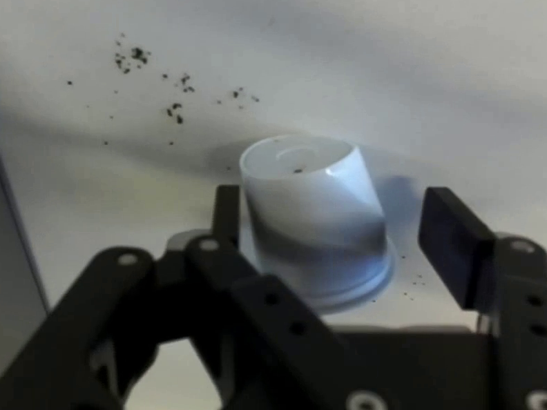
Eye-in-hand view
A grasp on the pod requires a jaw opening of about 4.2 centimeters.
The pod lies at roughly 15.0 centimeters from the camera.
